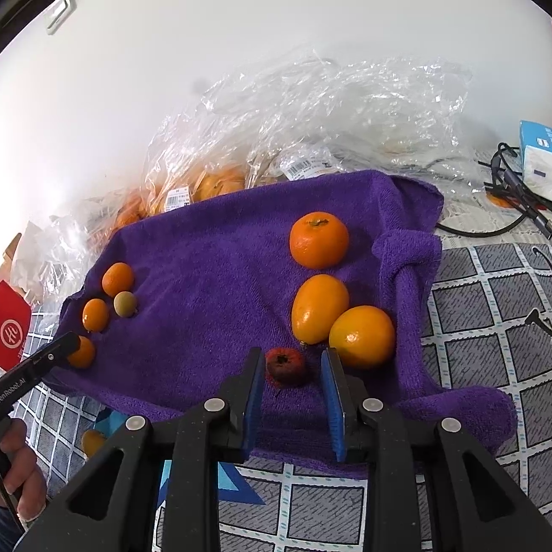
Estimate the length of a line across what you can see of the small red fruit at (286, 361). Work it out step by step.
Physical size ~ 2.1 cm
Edges: (286, 347), (288, 386)
Apparent size = sqrt((288 - 286)**2 + (386 - 347)**2) = 39 px
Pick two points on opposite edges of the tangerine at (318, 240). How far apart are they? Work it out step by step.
Physical size ~ 4.2 cm
Edges: (288, 240), (349, 240)
Apparent size = 349 - 288 = 61 px
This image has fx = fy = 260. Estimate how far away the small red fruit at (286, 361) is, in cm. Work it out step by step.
Depth = focal length * physical size / apparent size = 260 * 2.1 / 39 = 14.0 cm
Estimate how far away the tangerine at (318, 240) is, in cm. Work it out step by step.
Depth = focal length * physical size / apparent size = 260 * 4.2 / 61 = 17.9 cm
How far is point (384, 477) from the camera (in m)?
0.05
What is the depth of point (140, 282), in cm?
25.1
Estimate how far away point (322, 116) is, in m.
0.24
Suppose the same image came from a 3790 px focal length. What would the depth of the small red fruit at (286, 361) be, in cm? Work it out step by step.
Depth = focal length * physical size / apparent size = 3790 * 2.1 / 39 = 204.1 cm
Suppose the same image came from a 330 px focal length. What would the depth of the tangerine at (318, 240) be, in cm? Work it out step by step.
Depth = focal length * physical size / apparent size = 330 * 4.2 / 61 = 22.7 cm
